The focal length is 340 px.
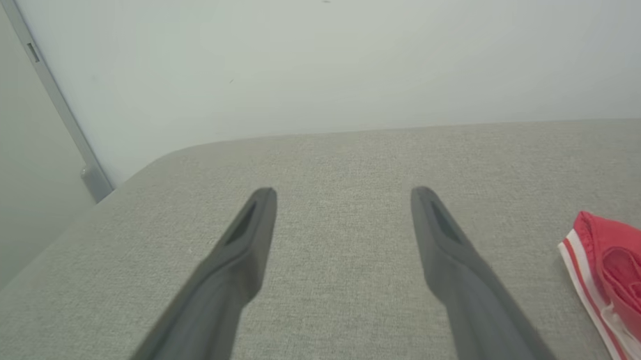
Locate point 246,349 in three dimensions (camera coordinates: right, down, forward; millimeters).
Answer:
(-46, 109, 223)

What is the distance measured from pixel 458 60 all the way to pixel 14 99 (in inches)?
33.62

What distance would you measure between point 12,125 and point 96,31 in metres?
0.24

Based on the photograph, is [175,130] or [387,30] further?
[175,130]

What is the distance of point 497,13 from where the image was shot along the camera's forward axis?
527 millimetres

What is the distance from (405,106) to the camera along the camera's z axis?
645 mm

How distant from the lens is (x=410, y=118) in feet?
2.16

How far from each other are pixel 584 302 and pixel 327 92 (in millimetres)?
553

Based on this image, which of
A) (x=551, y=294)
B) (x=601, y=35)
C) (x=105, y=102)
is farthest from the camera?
(x=105, y=102)

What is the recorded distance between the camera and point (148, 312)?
267 mm

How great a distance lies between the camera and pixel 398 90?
632mm

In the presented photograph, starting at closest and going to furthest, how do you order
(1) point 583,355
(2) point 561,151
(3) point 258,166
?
1. (1) point 583,355
2. (2) point 561,151
3. (3) point 258,166

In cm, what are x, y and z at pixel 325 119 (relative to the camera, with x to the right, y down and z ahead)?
(1.1, -12.4, 69.8)

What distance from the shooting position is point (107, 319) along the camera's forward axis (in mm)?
269

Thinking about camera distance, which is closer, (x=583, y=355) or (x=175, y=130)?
(x=583, y=355)

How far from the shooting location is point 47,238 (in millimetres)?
775

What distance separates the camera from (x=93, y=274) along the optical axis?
32.1cm

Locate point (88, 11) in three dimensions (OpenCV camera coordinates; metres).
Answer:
(-0.444, -0.323, 0.675)

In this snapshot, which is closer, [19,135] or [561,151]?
[561,151]

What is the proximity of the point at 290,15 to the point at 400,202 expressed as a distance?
444mm

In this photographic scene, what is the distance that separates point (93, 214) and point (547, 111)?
2.415ft

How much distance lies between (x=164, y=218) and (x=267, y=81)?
0.39 meters

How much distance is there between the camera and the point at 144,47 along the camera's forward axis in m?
0.69
